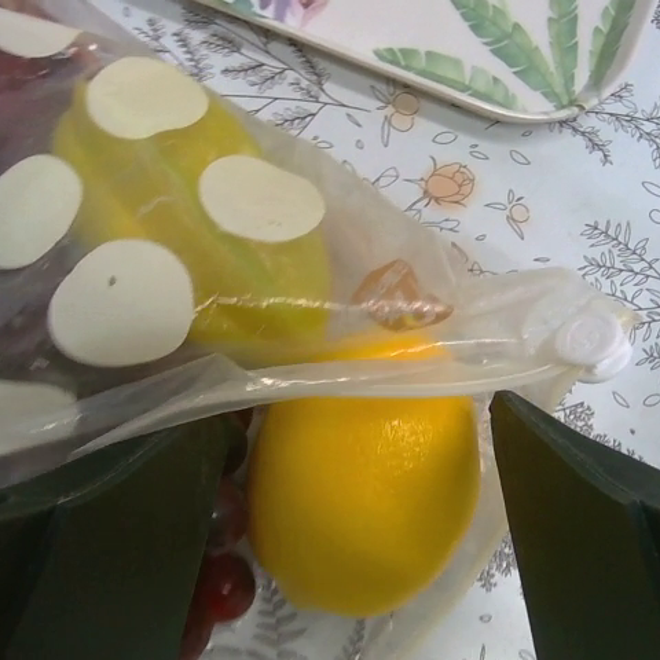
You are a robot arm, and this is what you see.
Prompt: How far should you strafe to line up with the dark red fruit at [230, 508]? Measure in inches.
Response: Left by 1.4 inches.

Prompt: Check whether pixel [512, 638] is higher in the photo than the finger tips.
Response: No.

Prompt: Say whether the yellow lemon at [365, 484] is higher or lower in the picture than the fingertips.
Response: Lower.

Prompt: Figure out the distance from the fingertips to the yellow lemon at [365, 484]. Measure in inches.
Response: 0.9 inches.

